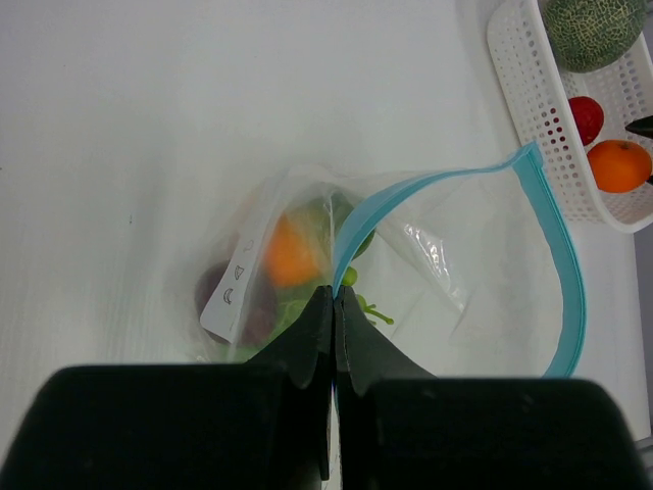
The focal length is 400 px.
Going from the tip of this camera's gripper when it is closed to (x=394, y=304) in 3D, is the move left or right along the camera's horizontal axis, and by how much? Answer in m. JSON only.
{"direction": "right", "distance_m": 0.064}

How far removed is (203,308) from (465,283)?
293 millimetres

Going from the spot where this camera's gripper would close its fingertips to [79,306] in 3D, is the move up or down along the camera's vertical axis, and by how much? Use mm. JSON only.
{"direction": "down", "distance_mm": 24}

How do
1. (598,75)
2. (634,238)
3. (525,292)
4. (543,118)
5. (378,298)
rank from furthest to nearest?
(634,238), (598,75), (525,292), (543,118), (378,298)

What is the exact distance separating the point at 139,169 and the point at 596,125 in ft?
1.756

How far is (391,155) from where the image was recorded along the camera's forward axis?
0.427 metres

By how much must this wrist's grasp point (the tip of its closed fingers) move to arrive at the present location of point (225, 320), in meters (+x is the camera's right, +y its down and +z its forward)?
(-0.083, 0.038, 0.160)

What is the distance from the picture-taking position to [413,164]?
441 mm

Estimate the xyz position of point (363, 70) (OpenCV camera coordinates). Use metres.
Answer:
(0.034, -0.185, 0.421)

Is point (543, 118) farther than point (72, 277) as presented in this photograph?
Yes

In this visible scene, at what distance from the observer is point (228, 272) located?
1.064 feet

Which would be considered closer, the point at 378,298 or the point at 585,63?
the point at 378,298

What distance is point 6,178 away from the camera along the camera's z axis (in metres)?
0.269

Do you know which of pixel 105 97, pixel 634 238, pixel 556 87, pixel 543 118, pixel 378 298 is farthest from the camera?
pixel 634 238

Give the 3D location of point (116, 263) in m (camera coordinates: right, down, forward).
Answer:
(-0.160, 0.014, 0.296)

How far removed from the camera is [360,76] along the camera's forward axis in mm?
419

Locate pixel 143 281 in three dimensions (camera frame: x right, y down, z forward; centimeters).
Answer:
(-14.4, 2.7, 30.3)

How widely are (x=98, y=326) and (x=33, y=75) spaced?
0.609ft

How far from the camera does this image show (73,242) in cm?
28.4

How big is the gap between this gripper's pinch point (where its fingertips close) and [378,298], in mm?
259

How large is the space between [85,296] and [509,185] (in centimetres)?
48.2

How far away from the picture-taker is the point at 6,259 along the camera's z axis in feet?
0.869

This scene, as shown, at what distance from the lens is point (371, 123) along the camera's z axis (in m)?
0.419

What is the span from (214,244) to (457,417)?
318mm

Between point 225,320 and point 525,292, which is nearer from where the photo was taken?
point 225,320

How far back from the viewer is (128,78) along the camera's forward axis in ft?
1.022

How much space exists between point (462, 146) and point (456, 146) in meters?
0.010
